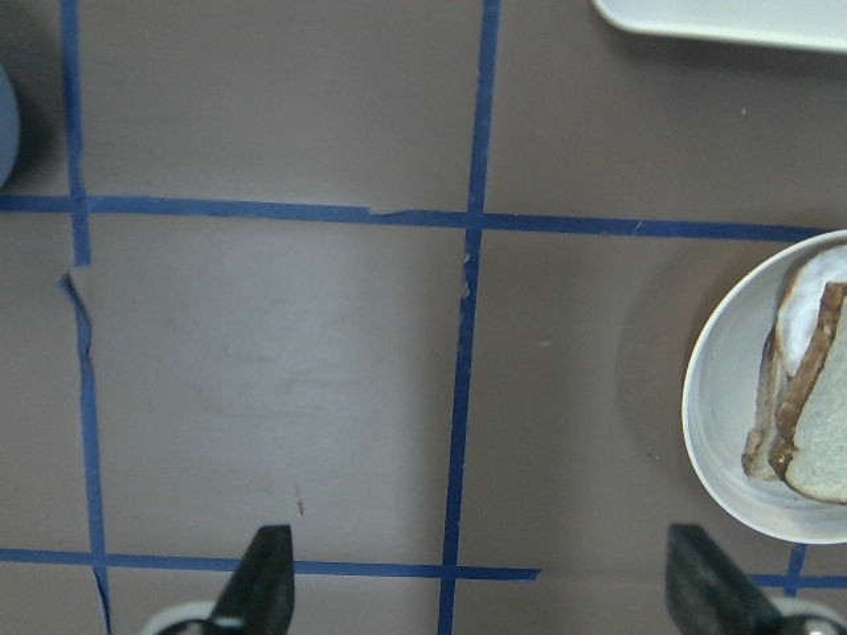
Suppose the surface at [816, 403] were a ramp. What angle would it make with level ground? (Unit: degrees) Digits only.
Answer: 10
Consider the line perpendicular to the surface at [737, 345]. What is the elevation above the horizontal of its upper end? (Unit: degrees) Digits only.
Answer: 85
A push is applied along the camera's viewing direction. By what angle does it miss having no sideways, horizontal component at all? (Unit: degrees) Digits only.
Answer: 12
